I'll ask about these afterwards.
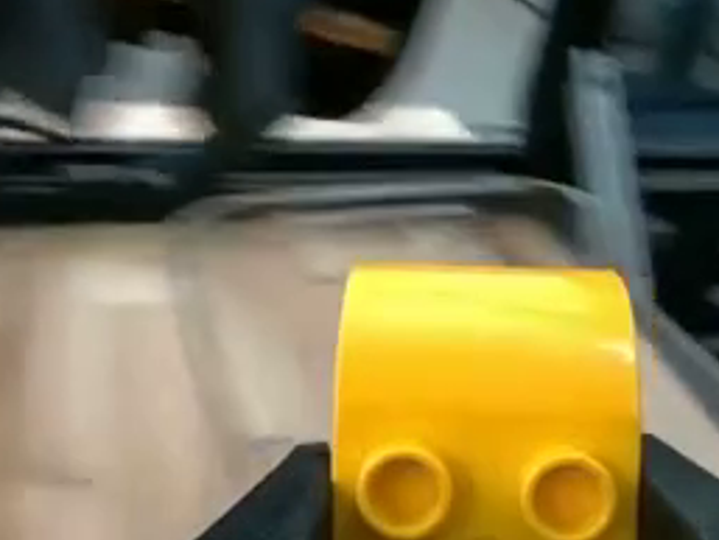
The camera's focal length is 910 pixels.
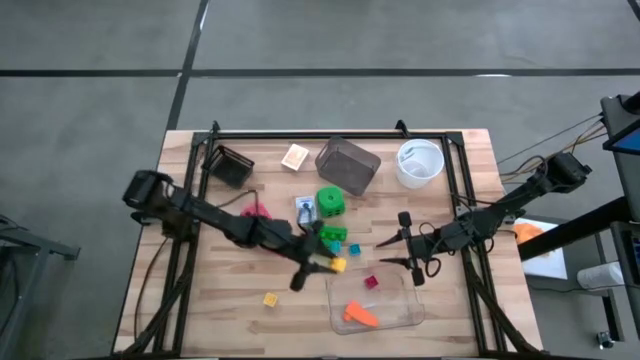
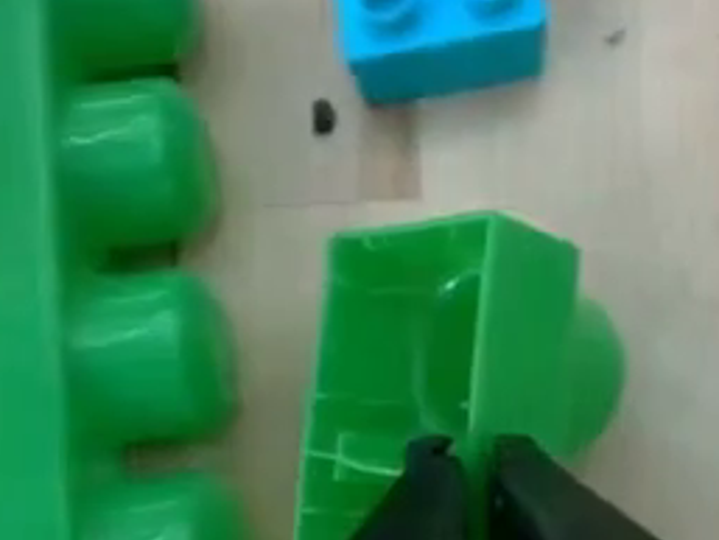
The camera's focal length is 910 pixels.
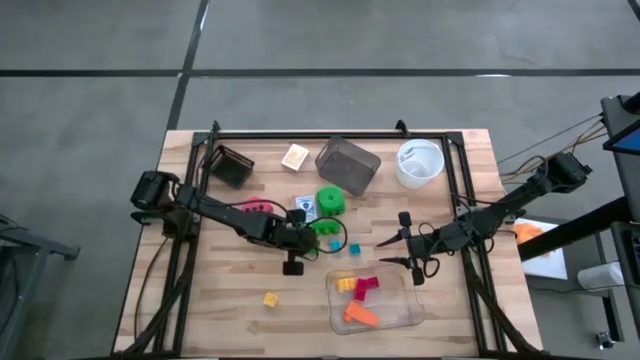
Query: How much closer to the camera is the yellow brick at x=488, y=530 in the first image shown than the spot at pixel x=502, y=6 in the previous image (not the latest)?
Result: 40 millimetres
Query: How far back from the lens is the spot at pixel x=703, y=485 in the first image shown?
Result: about 88 millimetres
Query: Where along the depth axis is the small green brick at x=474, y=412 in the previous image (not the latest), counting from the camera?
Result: about 101 millimetres
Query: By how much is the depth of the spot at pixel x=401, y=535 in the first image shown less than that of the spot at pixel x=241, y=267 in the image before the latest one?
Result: 62 millimetres
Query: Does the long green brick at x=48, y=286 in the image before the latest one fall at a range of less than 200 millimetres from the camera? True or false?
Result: true
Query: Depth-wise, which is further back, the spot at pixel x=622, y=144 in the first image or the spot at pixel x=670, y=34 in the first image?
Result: the spot at pixel x=670, y=34 in the first image
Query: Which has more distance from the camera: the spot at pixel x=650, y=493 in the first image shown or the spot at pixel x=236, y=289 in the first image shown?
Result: the spot at pixel x=236, y=289 in the first image shown
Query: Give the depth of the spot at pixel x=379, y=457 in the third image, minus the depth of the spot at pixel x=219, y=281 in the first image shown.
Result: -356 millimetres
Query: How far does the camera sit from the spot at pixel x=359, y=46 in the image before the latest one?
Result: about 135 millimetres
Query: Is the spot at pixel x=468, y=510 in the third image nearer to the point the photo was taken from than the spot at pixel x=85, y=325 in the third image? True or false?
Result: true
